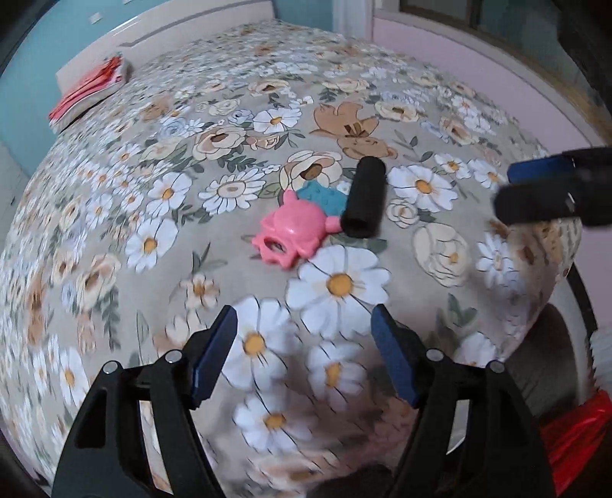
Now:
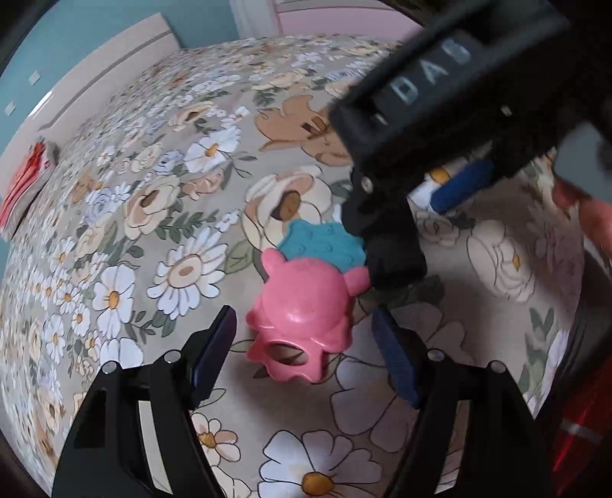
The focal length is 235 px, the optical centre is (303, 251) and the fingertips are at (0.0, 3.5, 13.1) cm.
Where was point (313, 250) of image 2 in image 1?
[316, 200]
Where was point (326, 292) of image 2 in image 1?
[312, 221]
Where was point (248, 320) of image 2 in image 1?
[261, 223]
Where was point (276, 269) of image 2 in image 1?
[289, 201]
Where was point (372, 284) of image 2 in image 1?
[342, 230]
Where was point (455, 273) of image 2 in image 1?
[399, 244]
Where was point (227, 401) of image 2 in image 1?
[224, 269]
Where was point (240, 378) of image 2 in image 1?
[240, 256]
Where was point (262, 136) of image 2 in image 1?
[314, 124]
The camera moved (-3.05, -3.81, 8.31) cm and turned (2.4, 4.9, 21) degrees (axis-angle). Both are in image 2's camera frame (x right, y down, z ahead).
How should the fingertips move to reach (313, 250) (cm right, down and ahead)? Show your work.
Match in image 1: (316, 200)
Lens distortion: small
Without the rotation = (316, 200) rotated by (-2.4, -4.9, -21) degrees = (279, 212)
Disparity in y = 212 - 250 = -38 px
Pixels from centre = 212 - 251 = -39 px
Depth = (focal length × move down - pixels from centre × move ahead) / disparity = (235 × (-3.81) - (-39) × 8.31) / (-38) = (-895.35 - (-324.09)) / (-38) = -571.26 / (-38) = 15.0 cm
Right of the camera = (x - centre x) × depth / focal length = (313 - 303) × 15.0 / 235 = 0.6 cm
Down from the camera = (y - centre y) × depth / focal length = (250 - 251) × 15.0 / 235 = -0.1 cm
Offset = (right, down, depth) - fingertips = (0.6, -0.1, 15.0) - (0.0, 3.5, 13.1) = (0.6, -3.6, 1.9) cm
Would closing now pinch that exact spot? no
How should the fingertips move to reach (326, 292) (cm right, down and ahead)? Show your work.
Match in image 1: (312, 221)
Lens distortion: small
Without the rotation = (312, 221) rotated by (-2.4, -4.9, -21) degrees = (283, 233)
Disparity in y = 233 - 292 = -59 px
Pixels from centre = 233 - 251 = -18 px
Depth = (focal length × move down - pixels from centre × move ahead) / disparity = (235 × (-3.81) - (-18) × 8.31) / (-59) = (-895.35 - (-149.58)) / (-59) = -745.77 / (-59) = 12.6 cm
Right of the camera = (x - centre x) × depth / focal length = (326 - 303) × 12.6 / 235 = 1.2 cm
Down from the camera = (y - centre y) × depth / focal length = (292 - 251) × 12.6 / 235 = 2.2 cm
Offset = (right, down, depth) - fingertips = (1.2, 2.2, 12.6) - (0.0, 3.5, 13.1) = (1.2, -1.3, -0.5) cm
Would closing now pinch that exact spot? maybe
